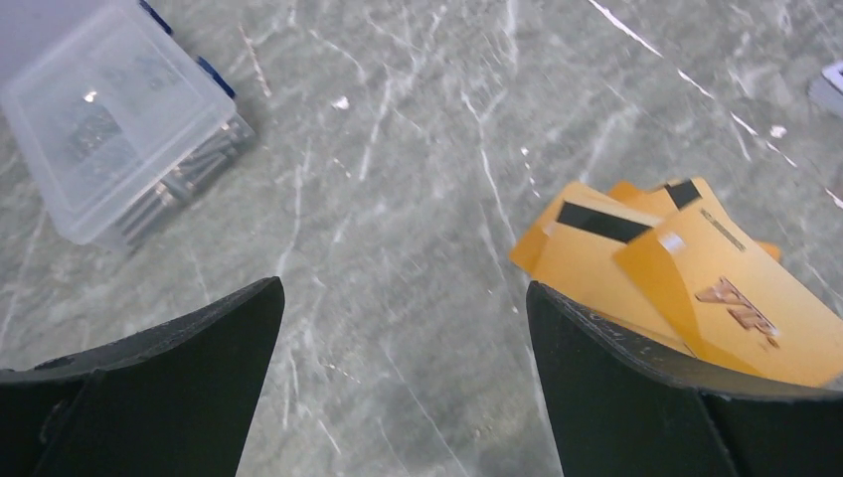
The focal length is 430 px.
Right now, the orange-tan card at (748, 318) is 5.8in from the gripper tips.
